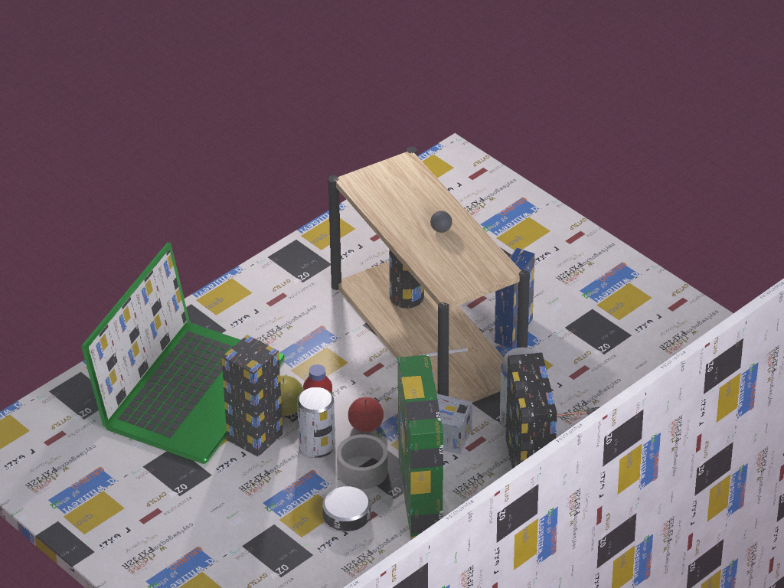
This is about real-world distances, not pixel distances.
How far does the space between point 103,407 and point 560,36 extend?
2315 mm

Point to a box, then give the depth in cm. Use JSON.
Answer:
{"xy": [419, 443], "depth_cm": 502.4}

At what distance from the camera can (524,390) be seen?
203.18 inches

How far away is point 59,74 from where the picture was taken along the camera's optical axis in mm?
7203

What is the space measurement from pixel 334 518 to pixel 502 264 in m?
0.56

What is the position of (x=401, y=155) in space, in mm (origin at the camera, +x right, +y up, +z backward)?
(18, 262, -5549)

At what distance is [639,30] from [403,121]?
688 mm

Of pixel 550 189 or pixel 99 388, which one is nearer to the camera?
pixel 99 388

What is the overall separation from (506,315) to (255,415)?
542mm

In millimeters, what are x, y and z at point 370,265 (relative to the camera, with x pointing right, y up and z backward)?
(-42, 56, -5726)

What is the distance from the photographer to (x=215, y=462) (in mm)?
5329

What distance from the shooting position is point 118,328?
5.36 metres

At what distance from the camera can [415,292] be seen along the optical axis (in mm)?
5583

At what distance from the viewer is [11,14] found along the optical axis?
24.230 feet

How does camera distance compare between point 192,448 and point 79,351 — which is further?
point 79,351

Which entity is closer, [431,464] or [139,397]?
[431,464]

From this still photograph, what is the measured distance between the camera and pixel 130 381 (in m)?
5.43

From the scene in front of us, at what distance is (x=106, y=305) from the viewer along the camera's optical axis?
6.58 m

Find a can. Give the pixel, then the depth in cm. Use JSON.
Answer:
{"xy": [346, 508], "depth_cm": 519.3}
